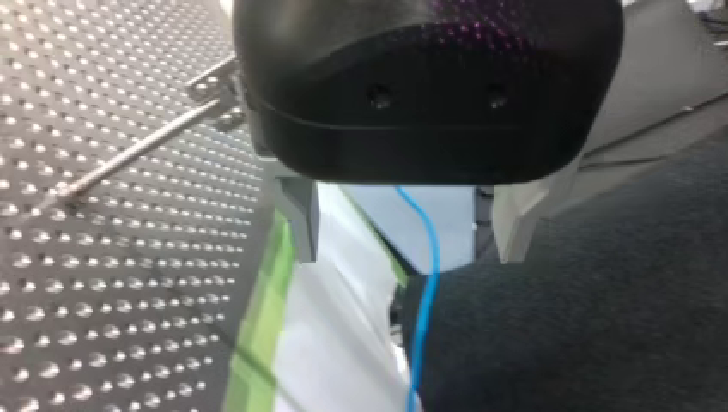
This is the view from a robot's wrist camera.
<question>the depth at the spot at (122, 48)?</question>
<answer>42.9 centimetres</answer>
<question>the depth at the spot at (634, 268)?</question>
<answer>71.4 centimetres</answer>
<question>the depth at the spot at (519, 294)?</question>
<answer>76.8 centimetres</answer>
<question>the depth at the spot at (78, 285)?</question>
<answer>28.9 centimetres</answer>
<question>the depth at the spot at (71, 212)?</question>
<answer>30.4 centimetres</answer>
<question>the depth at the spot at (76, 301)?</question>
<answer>28.0 centimetres</answer>
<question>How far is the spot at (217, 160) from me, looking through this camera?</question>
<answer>48.6 centimetres</answer>
